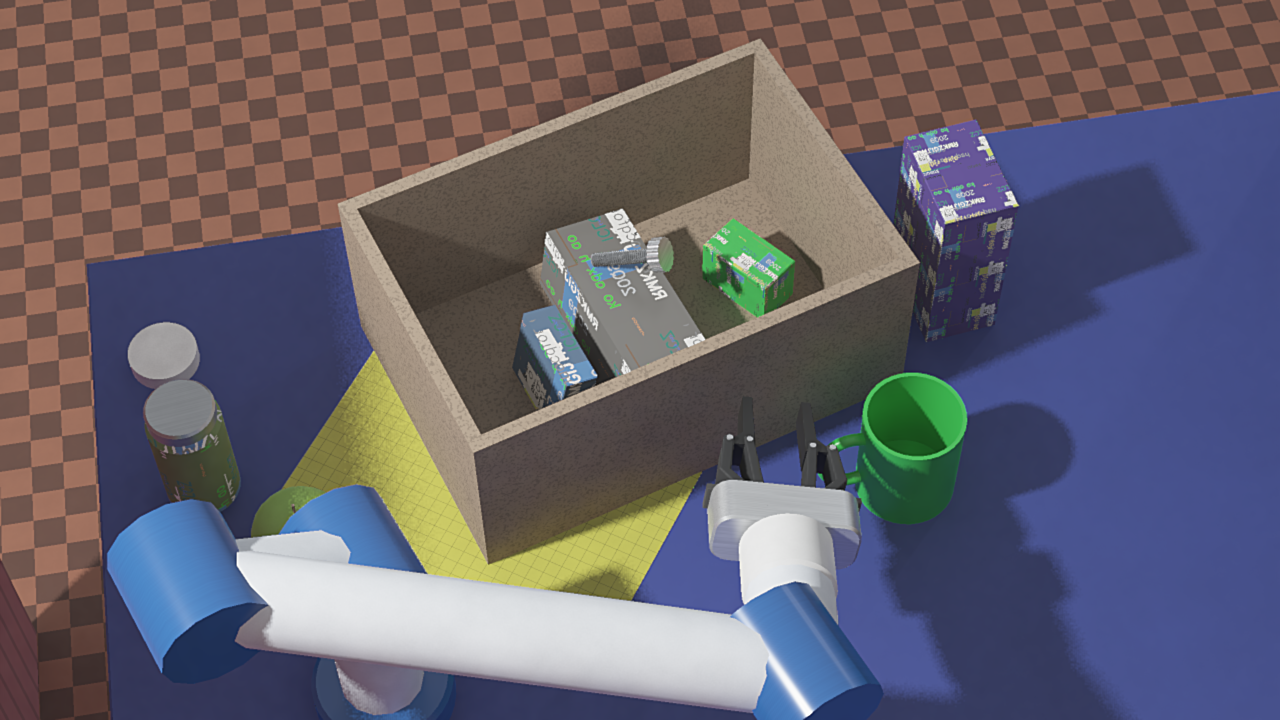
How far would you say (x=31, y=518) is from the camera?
8.659 ft

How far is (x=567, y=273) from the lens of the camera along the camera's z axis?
6.322 feet

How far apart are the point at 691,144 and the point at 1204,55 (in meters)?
1.244

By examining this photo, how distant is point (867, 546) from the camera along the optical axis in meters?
1.864

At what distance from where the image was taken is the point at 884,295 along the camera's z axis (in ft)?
5.978

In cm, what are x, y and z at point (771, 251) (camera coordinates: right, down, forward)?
(11.1, -9.1, 196.2)

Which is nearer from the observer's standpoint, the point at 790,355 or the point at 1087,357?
the point at 790,355

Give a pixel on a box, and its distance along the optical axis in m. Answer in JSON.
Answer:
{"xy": [955, 227], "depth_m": 1.844}

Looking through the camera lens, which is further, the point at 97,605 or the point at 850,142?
the point at 850,142

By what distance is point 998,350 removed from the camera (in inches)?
77.48

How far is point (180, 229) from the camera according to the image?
2.867m

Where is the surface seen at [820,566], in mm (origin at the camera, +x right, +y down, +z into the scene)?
(125, 143, 1616)

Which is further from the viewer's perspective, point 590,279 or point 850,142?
point 850,142

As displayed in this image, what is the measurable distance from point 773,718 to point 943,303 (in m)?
0.510

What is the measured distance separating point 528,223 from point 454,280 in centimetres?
8.0

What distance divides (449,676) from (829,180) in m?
0.501

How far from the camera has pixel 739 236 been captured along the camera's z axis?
1.972 meters

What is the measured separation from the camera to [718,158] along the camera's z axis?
6.639ft
